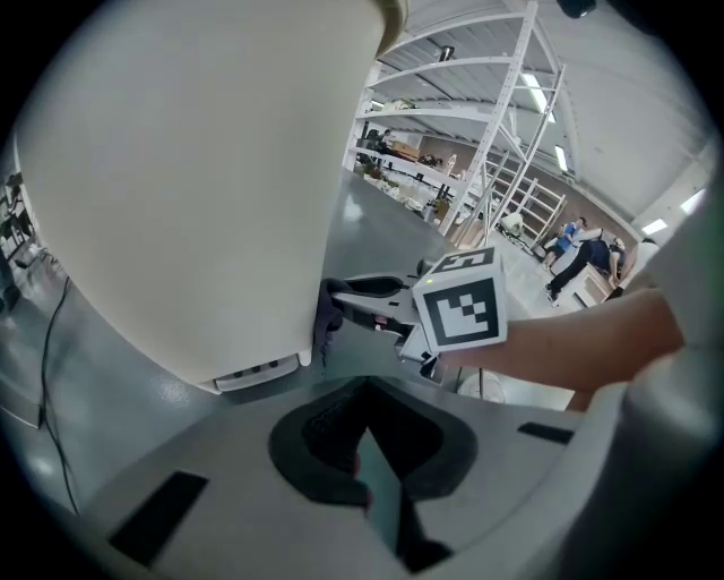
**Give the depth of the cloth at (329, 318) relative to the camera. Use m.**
The cloth at (329, 318) lies at roughly 0.216 m from the camera.

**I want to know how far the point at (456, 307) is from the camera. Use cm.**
In camera coordinates, the point at (456, 307) has a depth of 12.2 cm.

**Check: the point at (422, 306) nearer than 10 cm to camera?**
No.

